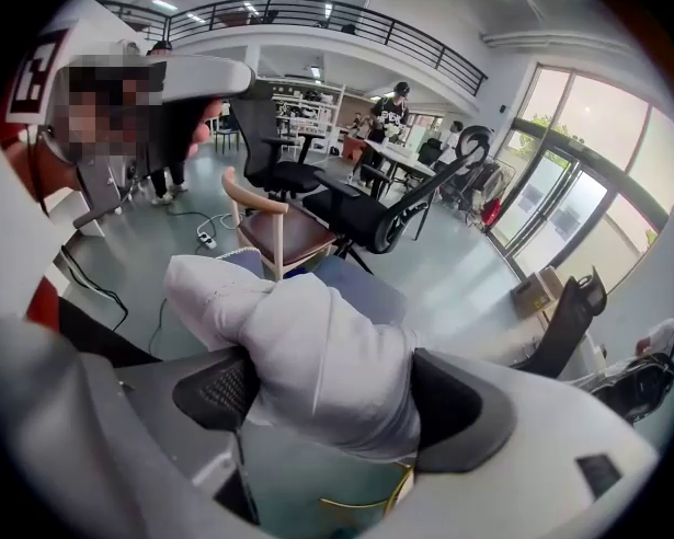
- Measure the straight-line distance from the point at <347, 275> to the wooden chair seen at <275, 228>.
a. 0.38 metres
b. 0.58 metres
- a. 0.38 metres
- distance camera the point at <327, 118>
a. 3.29 metres
b. 0.64 metres
c. 1.11 metres
d. 1.91 metres
- a. 3.29 metres
- Quick sanity check: the power strip seen at <207, 240> more than 0.4 metres out from the camera?
a. No
b. Yes
- b. Yes
- Say whether the point at <409, 184> is located less than 7 metres from the camera that shot this.
a. No
b. Yes
- b. Yes
- Is it the case that the blue chair seen at <362, 286> lies farther from the camera than the wooden chair seen at <275, 228>?
a. Yes
b. No
- a. Yes
- Tell me the distance from the camera to the point at <247, 146>.
a. 0.48 metres
b. 1.88 metres
c. 0.95 metres
- c. 0.95 metres
